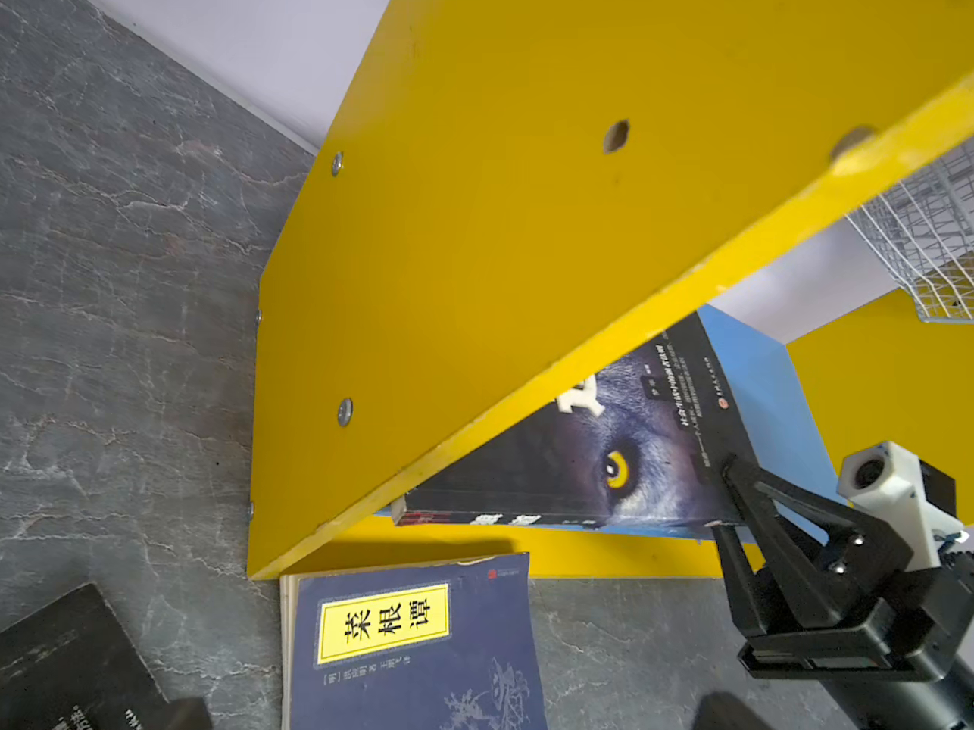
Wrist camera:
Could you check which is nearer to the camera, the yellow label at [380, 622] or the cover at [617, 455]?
The cover
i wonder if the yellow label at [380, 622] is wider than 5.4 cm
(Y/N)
N
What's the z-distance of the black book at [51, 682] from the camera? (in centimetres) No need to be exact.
22 cm
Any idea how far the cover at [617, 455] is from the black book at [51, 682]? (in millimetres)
269 mm
